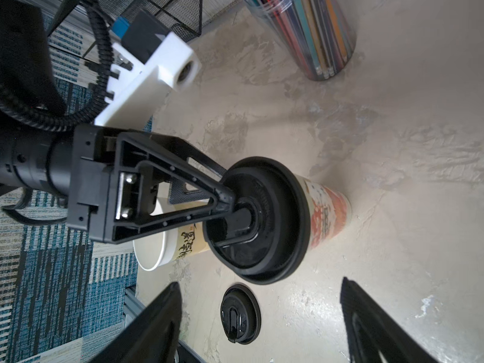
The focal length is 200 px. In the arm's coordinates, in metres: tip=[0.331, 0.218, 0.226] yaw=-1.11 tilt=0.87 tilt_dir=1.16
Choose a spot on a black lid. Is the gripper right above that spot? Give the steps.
Black lid: pixel (240, 306)
Going straight down, the gripper lands at: (364, 246)
Gap right in the image ≈ -0.201 m
Gap up in the image ≈ -0.111 m
Image right, in the arm's axes = (cos(yaw), sin(yaw)) = (cos(-1.11), sin(-1.11)) = (0.445, -0.896)
Image up, in the arm's axes = (-sin(yaw), cos(yaw)) = (0.896, 0.445)
Move = gap right × image right + gap up × image up = -0.201 × (0.445, -0.896) + (-0.111) × (0.896, 0.445) = (-0.189, 0.131) m
Goal = tip + move = (0.331, 0.218) + (-0.189, 0.131) = (0.142, 0.349) m
Length of the move = √((-0.189)² + 0.131²) = 0.230 m
Lined up (within 0.02 m)? 0.230 ≥ 0.02, so no
